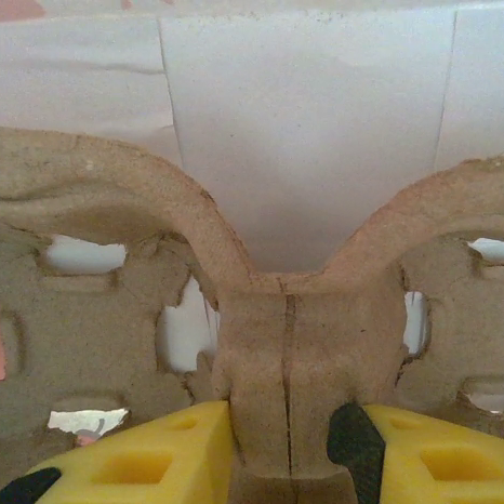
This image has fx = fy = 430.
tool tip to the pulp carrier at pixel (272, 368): 0.7 in
